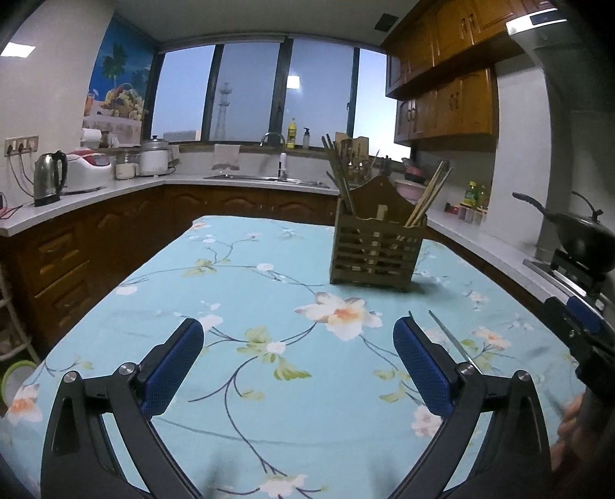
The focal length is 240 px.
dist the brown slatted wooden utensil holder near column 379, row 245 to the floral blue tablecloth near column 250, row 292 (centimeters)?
20.8 cm.

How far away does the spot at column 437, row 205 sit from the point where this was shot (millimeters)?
1249 mm.

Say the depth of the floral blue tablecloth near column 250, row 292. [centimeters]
33.0 cm.

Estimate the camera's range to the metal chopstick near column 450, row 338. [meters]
0.257 m.

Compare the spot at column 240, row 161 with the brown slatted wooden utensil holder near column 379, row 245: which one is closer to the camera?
The brown slatted wooden utensil holder near column 379, row 245.

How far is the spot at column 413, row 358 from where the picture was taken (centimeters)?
8.6 cm.

